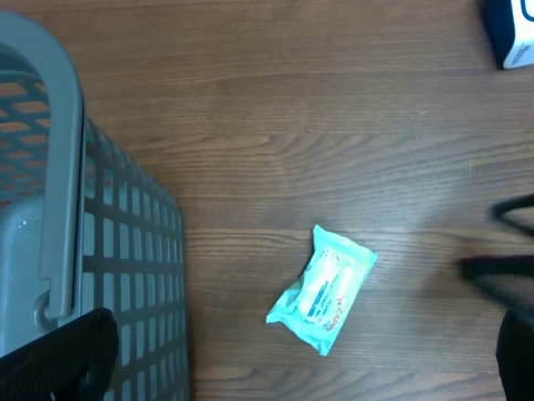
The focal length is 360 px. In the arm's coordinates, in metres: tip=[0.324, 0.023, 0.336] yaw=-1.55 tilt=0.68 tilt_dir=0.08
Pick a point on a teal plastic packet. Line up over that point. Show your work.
Teal plastic packet: pixel (312, 307)
Where the gripper would land: (313, 294)
Error right in the image ≈ -0.001 m
Error up in the image ≈ -0.015 m
Image right, in the arm's axes = (cos(yaw), sin(yaw)) = (cos(-1.55), sin(-1.55)) = (0.021, -1.000)
Image up, in the arm's axes = (-sin(yaw), cos(yaw)) = (1.000, 0.021)
Move = error right × image right + error up × image up = -0.001 × (0.021, -1.000) + (-0.015) × (1.000, 0.021) = (-0.015, 0.001) m
Target = tip + move = (0.324, 0.023) + (-0.015, 0.001) = (0.309, 0.024) m
Length of the move = √((-0.015)² + 0.001²) = 0.015 m
Lined up before the move (within 0.02 m)? 0.015 < 0.02, so yes
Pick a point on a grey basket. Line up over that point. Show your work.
Grey basket: pixel (63, 221)
Where the gripper would land: (313, 294)
Error right in the image ≈ -0.115 m
Error up in the image ≈ 0.038 m
Image right, in the arm's axes = (cos(yaw), sin(yaw)) = (cos(-1.55), sin(-1.55)) = (0.021, -1.000)
Image up, in the arm's axes = (-sin(yaw), cos(yaw)) = (1.000, 0.021)
Move = error right × image right + error up × image up = -0.115 × (0.021, -1.000) + 0.038 × (1.000, 0.021) = (0.036, 0.116) m
Target = tip + move = (0.324, 0.023) + (0.036, 0.116) = (0.360, 0.139) m
Length of the move = √(0.036² + 0.116²) = 0.121 m
Lined up before the move (within 0.02 m)? 0.121 ≥ 0.02, so no
